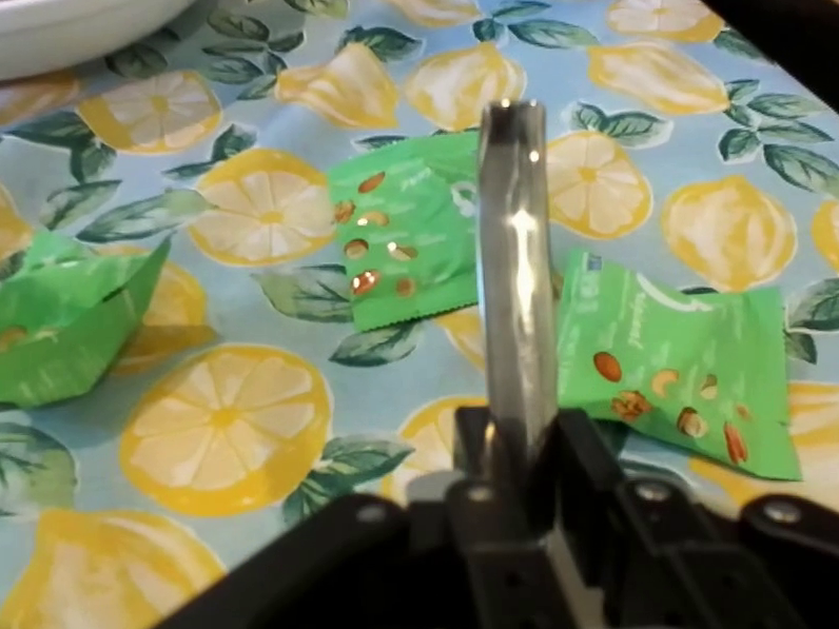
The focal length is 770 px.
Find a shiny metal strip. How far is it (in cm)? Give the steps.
Pixel: (516, 246)
Edges: (477, 283), (550, 279)
Span in pixels = √((550 - 477)² + (283 - 279)²) = 73 px
Physical span ≈ 1.5 cm
Distance from the camera = focal length × physical span / span in pixels = 770 × 1.5 / 73 = 15.8 cm
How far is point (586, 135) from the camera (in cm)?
40.9
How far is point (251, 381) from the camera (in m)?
0.30
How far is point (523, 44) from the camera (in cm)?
47.8
